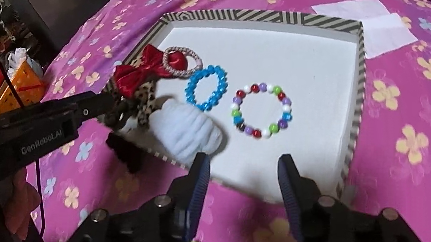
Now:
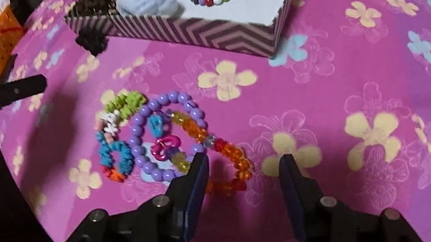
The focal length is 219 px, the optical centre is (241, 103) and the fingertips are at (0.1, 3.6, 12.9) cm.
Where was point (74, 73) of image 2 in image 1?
[112, 187]
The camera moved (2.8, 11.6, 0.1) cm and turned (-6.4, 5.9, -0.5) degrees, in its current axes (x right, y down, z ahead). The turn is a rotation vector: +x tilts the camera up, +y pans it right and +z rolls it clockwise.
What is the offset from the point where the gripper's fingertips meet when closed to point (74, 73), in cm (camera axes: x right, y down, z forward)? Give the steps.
Same point in image 1: (112, 187)
Lens distortion: too large to triangulate
Estimated depth ~ 22.0 cm
Right of the camera ~ -21.4 cm
Down from the camera ~ -3.8 cm
Offset = (right, down, depth) - fingertips = (-21.4, -3.8, 22.0) - (0.1, 3.6, 12.9) = (-21.5, -7.4, 9.1) cm
Is that point where the fingertips would close? no
